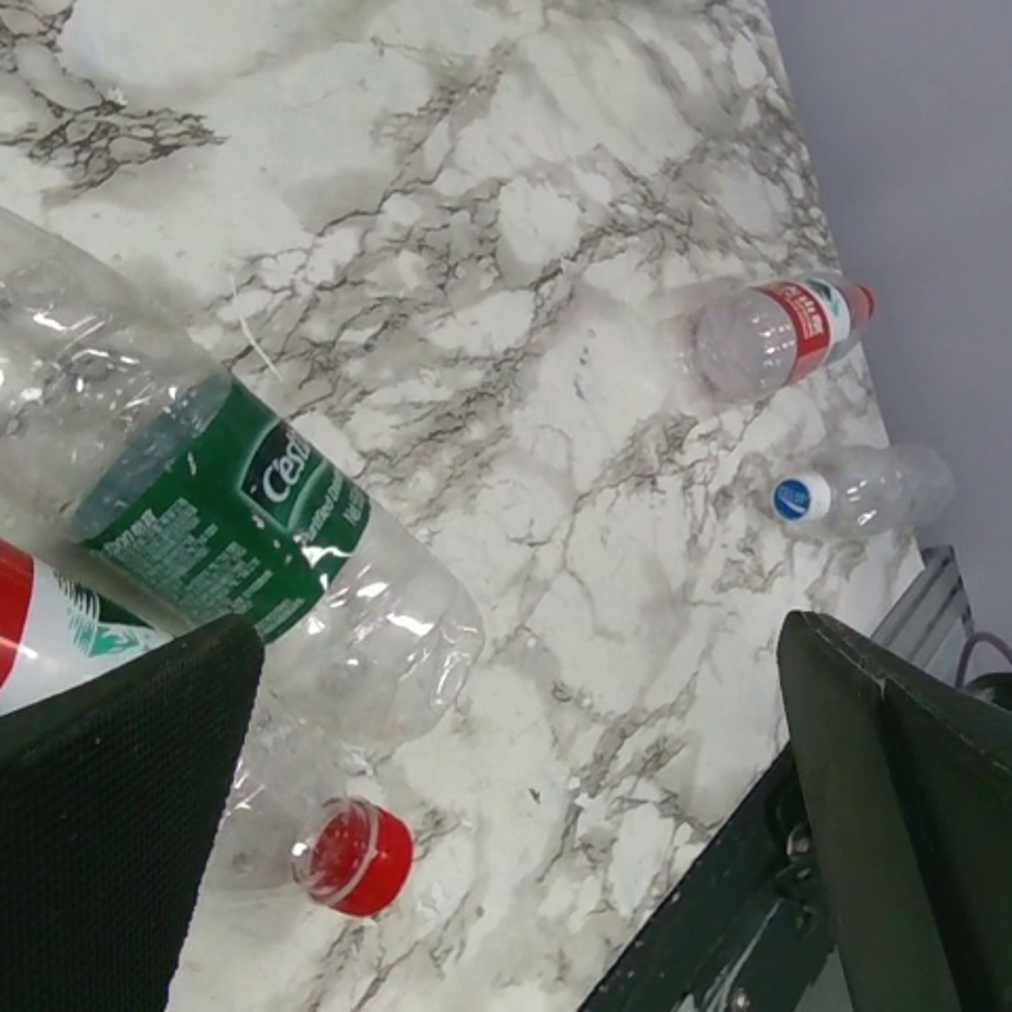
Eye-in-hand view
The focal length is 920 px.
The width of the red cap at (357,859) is 3.0 centimeters.
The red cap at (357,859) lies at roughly 27.0 centimeters from the camera.
